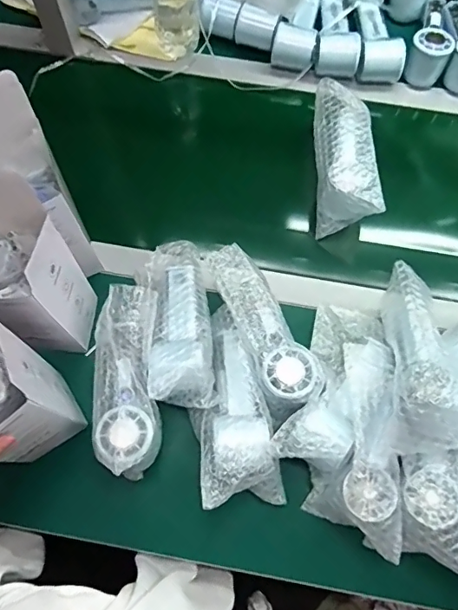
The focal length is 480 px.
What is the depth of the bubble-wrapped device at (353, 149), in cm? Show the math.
Endpoints: (326, 77), (329, 235)
True size ~ 21.0 cm
Size in pixels = sqrt((329 - 326)**2 + (235 - 77)**2) = 158 px
Distance = focal length * true size / size in pixels = 480 * 21.0 / 158 = 63.8 cm
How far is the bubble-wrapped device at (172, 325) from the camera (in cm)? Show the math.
Endpoints: (169, 242), (184, 408)
True size ~ 18.6 cm
Size in pixels = sqrt((184 - 169)**2 + (408 - 242)**2) = 167 px
Distance = focal length * true size / size in pixels = 480 * 18.6 / 167 = 53.5 cm
